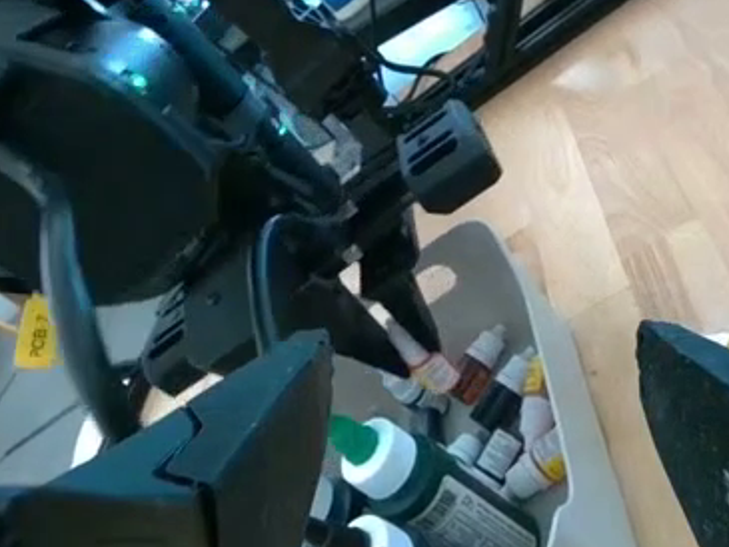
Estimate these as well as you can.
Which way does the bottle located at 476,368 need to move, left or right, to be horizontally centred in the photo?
Left
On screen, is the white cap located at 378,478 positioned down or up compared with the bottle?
Down
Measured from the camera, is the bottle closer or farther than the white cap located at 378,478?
Farther
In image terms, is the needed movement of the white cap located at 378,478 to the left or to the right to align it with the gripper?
Right
